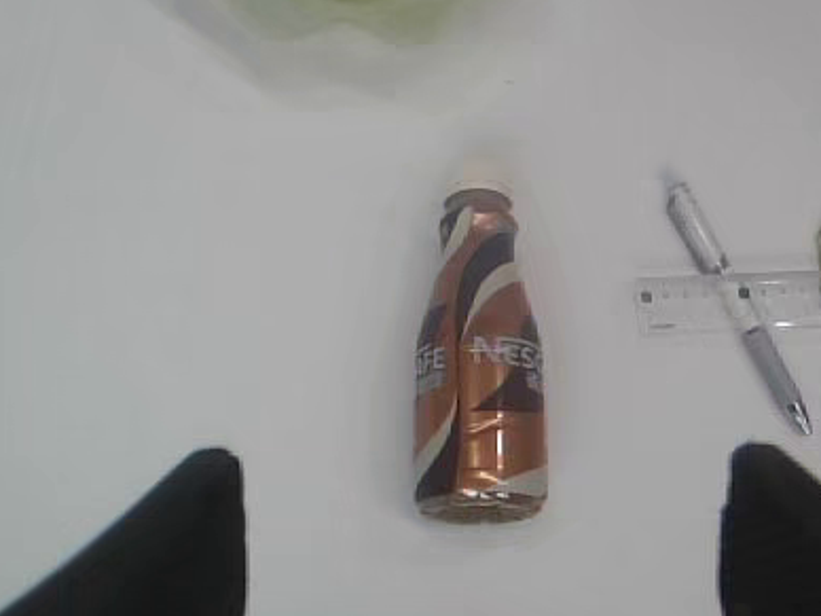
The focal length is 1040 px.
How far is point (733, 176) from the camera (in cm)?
55.0
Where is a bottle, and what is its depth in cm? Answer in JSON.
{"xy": [479, 354], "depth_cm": 43.9}
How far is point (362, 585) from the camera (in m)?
0.451
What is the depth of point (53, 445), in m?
0.458
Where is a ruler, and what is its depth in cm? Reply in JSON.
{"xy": [678, 303], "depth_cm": 51.2}
